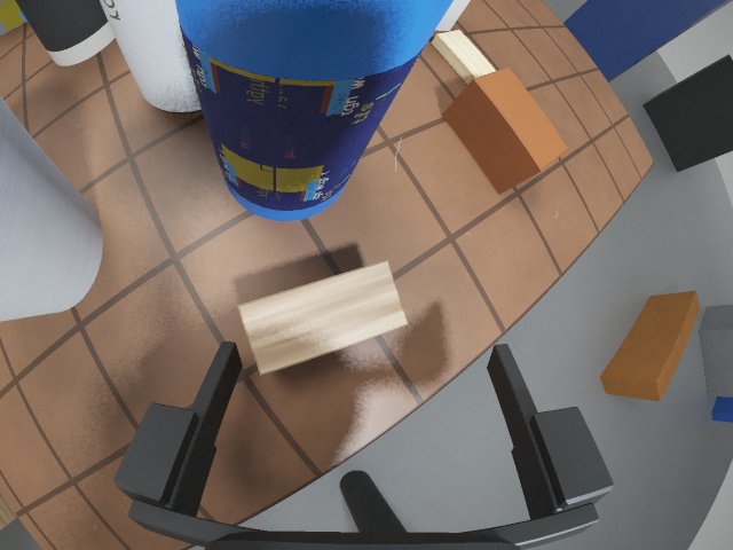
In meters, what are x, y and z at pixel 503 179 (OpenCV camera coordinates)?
(0.073, -0.051, 0.163)

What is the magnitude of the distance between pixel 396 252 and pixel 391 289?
0.131ft

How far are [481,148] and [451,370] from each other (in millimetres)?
116

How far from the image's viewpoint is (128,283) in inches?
4.71

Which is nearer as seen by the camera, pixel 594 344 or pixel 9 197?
pixel 9 197

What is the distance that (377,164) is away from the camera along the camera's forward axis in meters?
0.157

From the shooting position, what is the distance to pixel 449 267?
0.523 ft

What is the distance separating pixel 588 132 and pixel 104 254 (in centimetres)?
33.1

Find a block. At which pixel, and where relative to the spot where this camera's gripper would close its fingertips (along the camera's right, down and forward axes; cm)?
(322, 316), offset (-1.4, -1.5, -0.4)

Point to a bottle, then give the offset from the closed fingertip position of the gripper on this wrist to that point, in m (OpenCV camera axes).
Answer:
[299, 89], offset (-0.012, -0.064, -0.058)

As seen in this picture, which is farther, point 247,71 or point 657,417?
point 657,417

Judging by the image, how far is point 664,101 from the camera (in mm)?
1384

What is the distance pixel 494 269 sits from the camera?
0.546ft

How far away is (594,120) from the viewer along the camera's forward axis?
0.219m

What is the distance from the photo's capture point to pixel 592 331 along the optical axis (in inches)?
42.64

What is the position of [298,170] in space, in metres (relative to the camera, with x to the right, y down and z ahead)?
(-0.020, -0.030, 0.092)

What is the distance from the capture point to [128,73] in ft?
0.418

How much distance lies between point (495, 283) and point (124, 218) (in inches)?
7.29
